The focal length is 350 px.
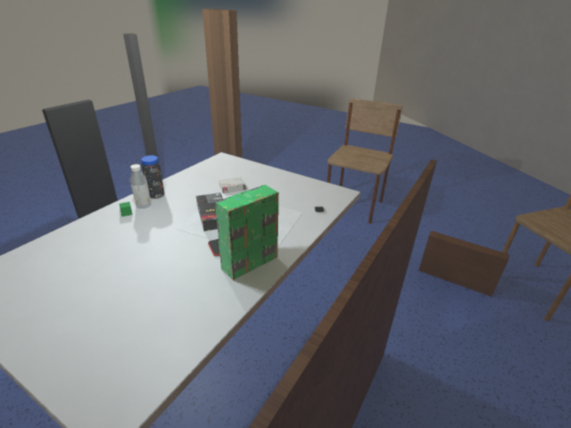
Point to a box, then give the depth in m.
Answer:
(247, 230), 0.912 m

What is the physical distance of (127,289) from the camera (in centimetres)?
91.9

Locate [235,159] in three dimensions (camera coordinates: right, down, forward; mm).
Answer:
(-240, -261, 1669)

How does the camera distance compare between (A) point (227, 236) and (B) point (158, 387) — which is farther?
(A) point (227, 236)

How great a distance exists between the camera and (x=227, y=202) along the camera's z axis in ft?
2.87

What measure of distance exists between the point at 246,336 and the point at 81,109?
156.8 cm

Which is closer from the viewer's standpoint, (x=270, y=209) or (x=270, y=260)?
(x=270, y=209)

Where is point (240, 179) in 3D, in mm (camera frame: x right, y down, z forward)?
(-183, -140, 1426)

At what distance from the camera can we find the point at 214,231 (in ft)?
3.78

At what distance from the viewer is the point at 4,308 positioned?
0.85 m

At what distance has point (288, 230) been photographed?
117.0cm

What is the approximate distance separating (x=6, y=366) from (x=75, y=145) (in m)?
1.61

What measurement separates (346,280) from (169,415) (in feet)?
4.04

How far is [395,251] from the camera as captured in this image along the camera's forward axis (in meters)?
1.00

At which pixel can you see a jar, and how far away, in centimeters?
(153, 176), 127.4 centimeters

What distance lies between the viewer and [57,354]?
749 millimetres

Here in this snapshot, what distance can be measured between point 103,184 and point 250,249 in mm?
1704

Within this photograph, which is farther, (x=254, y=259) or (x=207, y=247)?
(x=207, y=247)

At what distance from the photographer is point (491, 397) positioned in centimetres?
160.2
